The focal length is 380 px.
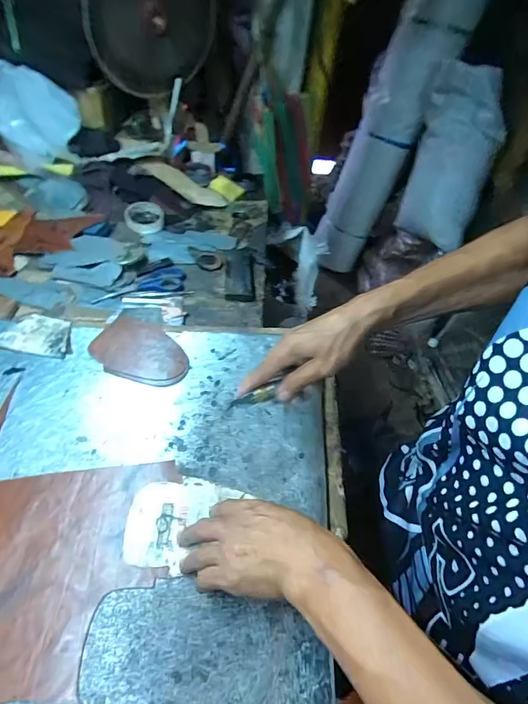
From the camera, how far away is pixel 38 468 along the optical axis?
1.473ft

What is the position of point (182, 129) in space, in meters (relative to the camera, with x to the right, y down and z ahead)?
(-0.226, -0.618, 1.057)

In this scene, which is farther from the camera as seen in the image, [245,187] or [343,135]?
[343,135]

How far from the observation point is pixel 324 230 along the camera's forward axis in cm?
222.3

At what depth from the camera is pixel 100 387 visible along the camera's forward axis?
53.0 centimetres

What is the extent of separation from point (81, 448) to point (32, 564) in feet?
0.430

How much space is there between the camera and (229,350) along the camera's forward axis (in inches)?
22.81

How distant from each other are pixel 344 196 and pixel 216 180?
4.534 feet

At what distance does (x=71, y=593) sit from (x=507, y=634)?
363 mm

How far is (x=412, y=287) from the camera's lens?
385mm

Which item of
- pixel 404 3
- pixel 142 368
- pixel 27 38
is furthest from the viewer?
pixel 404 3

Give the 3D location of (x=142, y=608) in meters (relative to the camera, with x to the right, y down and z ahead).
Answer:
(-0.115, 0.242, 0.359)

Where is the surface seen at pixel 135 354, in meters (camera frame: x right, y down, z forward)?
(-0.191, 0.004, 0.568)

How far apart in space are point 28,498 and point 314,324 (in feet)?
1.204

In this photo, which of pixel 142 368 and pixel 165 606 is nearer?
pixel 165 606

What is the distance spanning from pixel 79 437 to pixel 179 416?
0.407 feet

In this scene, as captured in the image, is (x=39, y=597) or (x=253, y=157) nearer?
(x=39, y=597)

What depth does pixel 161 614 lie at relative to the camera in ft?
1.171

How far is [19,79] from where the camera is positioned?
3.065 feet

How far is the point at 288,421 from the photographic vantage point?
498 millimetres

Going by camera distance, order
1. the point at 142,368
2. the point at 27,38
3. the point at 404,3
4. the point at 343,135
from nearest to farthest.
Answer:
the point at 142,368 → the point at 27,38 → the point at 404,3 → the point at 343,135

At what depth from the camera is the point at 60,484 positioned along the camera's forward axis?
43.2 cm

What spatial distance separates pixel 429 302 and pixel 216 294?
1.377 ft
